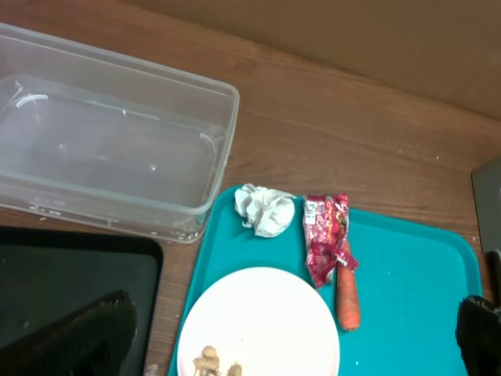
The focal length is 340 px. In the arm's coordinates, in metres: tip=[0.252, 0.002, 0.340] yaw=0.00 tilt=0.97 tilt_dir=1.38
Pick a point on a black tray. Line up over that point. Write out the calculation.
Black tray: pixel (56, 282)
Going straight down, the gripper lands at: (215, 351)
Gap right in the picture ≈ -0.185 m
Gap up in the picture ≈ 0.067 m
Picture right, in the arm's axes = (cos(yaw), sin(yaw)) = (cos(0.00), sin(0.00)) = (1.000, 0.000)
Picture up, in the arm's axes = (-sin(yaw), cos(yaw)) = (0.000, 1.000)
Move = gap right · picture right + gap up · picture up = -0.185 · (1.000, 0.000) + 0.067 · (0.000, 1.000) = (-0.185, 0.067) m
Goal = tip + move = (0.252, 0.002) + (-0.185, 0.067) = (0.067, 0.069) m
Length of the move = √((-0.185)² + 0.067²) = 0.197 m
Lined up already (within 0.02 m)? 0.197 ≥ 0.02, so no
